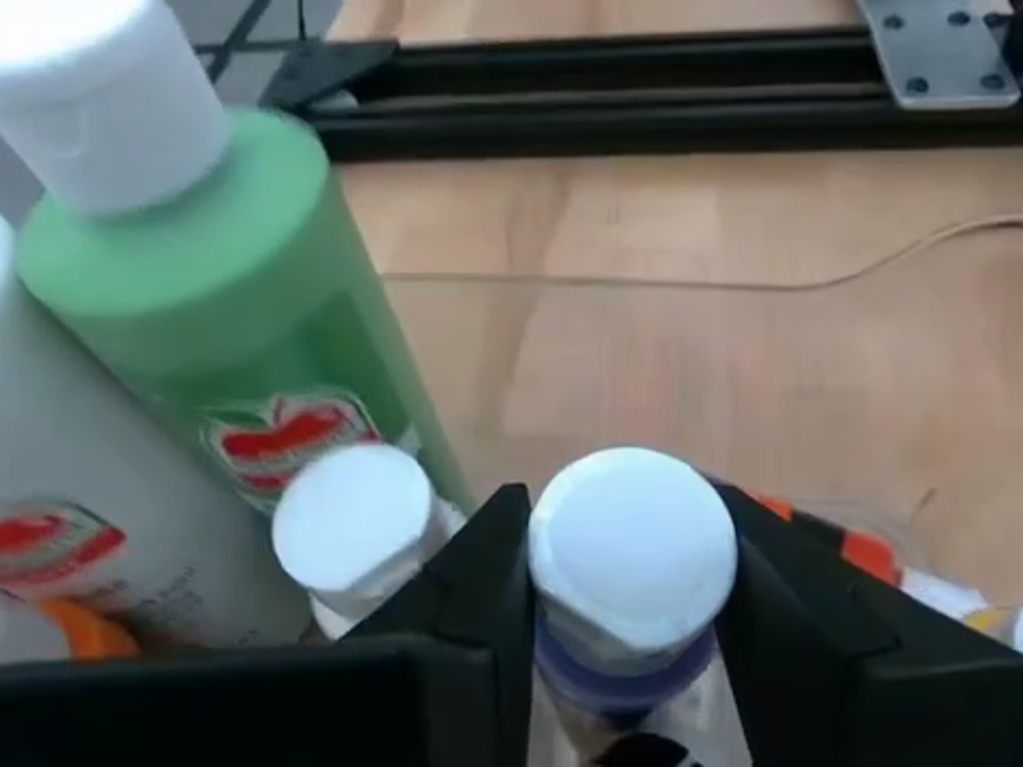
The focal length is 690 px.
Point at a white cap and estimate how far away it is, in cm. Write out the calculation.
Pixel: (631, 525)
Edge pixels: (553, 480), (702, 629)
Size in the image = sqrt((702 - 553)^2 + (629 - 480)^2) = 211 px
Physical size ≈ 2.5 cm
Depth = focal length * physical size / size in the image = 690 * 2.5 / 211 = 8.2 cm
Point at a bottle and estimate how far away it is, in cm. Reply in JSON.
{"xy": [197, 263], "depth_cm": 9.0}
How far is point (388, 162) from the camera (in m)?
0.322
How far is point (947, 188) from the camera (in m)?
0.276
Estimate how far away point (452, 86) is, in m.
0.337
